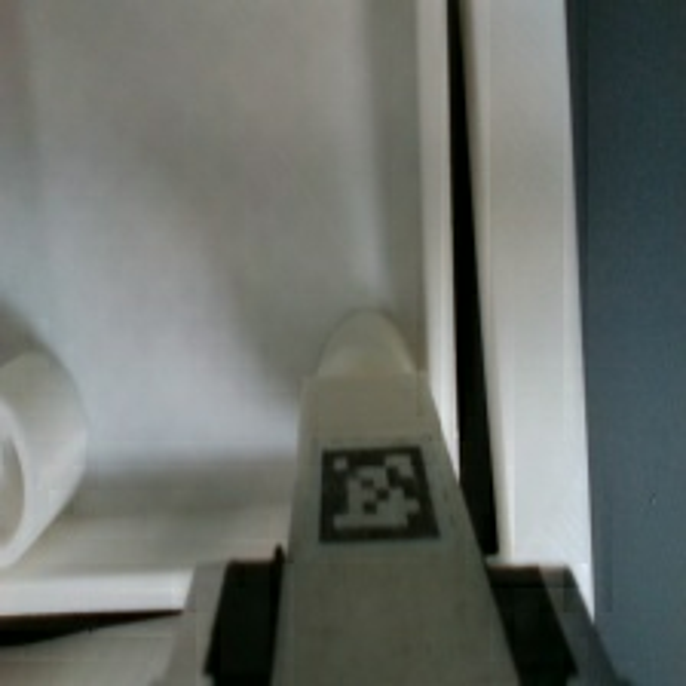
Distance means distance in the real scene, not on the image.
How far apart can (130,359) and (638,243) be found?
158 mm

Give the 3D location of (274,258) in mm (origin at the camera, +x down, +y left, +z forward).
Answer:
(-14, 23, 150)

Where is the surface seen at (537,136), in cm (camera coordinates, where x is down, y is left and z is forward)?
(-2.6, -4.4, 11.3)

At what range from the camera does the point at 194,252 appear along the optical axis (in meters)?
0.152

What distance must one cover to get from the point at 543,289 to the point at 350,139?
0.059 m

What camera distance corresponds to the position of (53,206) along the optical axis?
158mm

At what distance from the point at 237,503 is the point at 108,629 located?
51 millimetres

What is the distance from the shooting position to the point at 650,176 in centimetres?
13.8

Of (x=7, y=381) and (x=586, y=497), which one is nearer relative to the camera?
(x=586, y=497)

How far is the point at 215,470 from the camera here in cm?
16.0

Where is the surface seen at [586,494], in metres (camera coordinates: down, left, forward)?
(0.022, -0.060, 0.123)

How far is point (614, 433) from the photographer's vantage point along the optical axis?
0.148 meters

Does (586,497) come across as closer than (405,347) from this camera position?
Yes

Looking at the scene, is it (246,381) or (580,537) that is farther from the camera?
(246,381)

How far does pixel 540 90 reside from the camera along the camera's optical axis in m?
0.112

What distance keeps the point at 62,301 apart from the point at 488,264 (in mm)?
135

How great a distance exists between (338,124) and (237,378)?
55 mm

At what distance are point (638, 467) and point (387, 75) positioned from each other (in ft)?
0.333

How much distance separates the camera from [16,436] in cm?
14.6

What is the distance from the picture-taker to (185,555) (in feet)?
0.505

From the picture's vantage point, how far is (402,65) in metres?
0.139
